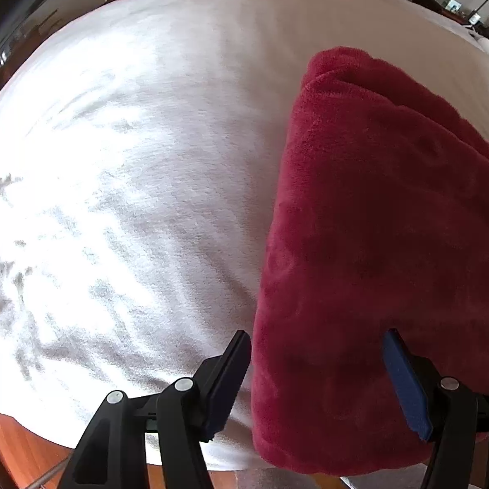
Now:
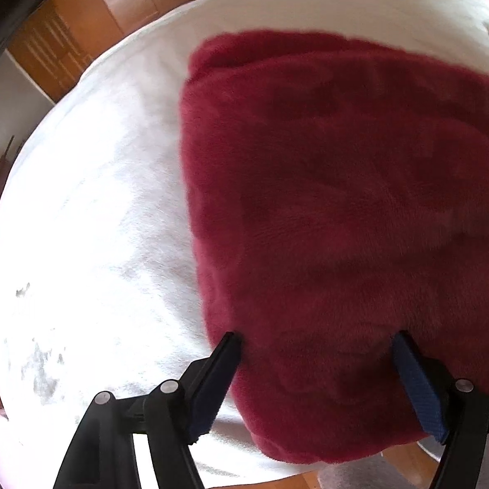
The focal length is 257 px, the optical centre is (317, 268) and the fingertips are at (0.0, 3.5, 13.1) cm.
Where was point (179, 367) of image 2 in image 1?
[174, 346]
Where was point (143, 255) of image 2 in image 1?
[171, 217]
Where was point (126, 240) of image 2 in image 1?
[154, 190]
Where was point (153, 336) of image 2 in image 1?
[153, 305]
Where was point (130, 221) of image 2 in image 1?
[165, 172]
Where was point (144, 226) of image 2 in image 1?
[181, 186]
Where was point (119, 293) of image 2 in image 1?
[125, 243]
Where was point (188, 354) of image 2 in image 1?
[191, 338]
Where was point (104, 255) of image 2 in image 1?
[118, 191]
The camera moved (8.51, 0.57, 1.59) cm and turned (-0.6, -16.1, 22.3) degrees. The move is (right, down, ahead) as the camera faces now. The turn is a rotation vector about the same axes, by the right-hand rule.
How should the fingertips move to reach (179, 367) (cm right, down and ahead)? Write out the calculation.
In image 1: (174, 346)
Lens distortion: too large to triangulate
Depth by eye ~ 17.8 cm
Right of the camera ~ -11.4 cm
Down from the camera ~ 8.2 cm
Offset = (right, down, depth) - fingertips = (-11.4, 8.2, 17.8) - (0.0, 3.5, 13.1) = (-11.4, 4.7, 4.7) cm
If I closed now, would that point be between the fingertips? no
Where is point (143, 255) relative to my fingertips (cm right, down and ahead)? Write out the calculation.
In image 1: (171, 217)
Lens distortion: too large to triangulate
Depth by eye ~ 19.4 cm
Right of the camera ~ -15.8 cm
Down from the camera ~ -1.1 cm
Offset = (right, down, depth) - fingertips = (-15.8, -1.1, 19.4) - (0.0, 3.5, 13.1) = (-15.8, -4.6, 6.3) cm
If I closed now, would that point be between the fingertips? no
